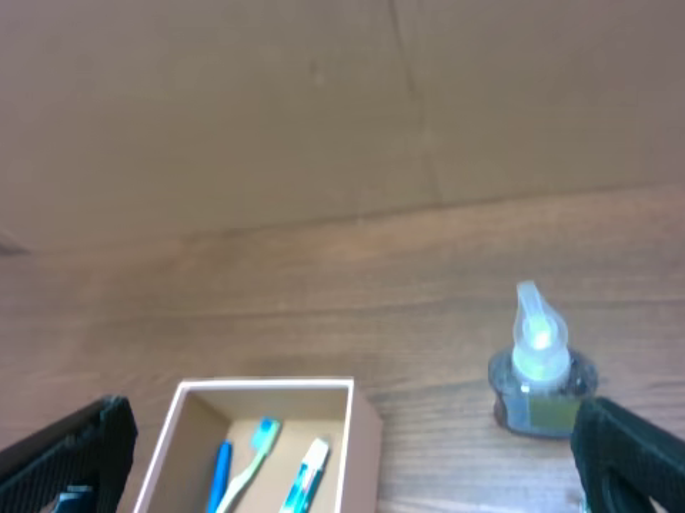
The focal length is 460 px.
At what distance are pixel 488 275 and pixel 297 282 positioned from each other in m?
0.25

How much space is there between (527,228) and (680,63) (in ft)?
0.74

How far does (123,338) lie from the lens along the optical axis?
68.5 cm

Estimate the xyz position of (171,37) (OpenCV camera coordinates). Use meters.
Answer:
(-0.185, -0.238, 0.501)

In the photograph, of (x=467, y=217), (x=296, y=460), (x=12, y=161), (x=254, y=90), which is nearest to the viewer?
(x=296, y=460)

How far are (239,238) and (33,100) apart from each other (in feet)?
1.08

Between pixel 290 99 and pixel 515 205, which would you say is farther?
pixel 515 205

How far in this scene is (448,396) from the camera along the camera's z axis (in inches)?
18.74

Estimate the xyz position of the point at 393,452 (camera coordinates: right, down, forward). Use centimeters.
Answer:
(5.0, 19.5, 46.0)

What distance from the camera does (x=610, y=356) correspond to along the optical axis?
17.69 inches

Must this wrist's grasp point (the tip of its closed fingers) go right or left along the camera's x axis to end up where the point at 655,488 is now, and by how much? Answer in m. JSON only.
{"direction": "right", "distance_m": 0.047}

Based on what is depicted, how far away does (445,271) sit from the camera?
576mm

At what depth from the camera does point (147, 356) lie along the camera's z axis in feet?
2.11

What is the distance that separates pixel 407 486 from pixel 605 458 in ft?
1.30

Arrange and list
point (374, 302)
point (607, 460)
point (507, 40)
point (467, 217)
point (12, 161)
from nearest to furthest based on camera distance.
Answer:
point (607, 460), point (507, 40), point (374, 302), point (467, 217), point (12, 161)

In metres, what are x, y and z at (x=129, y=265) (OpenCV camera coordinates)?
(-0.365, 0.016, 0.794)

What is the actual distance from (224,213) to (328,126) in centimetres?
24.9

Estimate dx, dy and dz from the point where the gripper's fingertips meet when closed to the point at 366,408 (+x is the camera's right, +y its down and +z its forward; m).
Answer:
(0.021, 0.107, 0.336)

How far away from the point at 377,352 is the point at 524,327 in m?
0.23

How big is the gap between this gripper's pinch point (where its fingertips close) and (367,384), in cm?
43.4

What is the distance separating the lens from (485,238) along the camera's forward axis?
58.8 centimetres

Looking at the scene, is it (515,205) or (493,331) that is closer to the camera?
(493,331)

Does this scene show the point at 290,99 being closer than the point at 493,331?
No

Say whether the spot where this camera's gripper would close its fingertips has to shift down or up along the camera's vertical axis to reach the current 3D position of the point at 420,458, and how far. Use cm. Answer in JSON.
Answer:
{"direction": "down", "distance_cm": 16.1}

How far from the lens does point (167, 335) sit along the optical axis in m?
0.66

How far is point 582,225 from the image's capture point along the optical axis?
552 millimetres

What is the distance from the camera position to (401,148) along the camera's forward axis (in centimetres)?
57.5
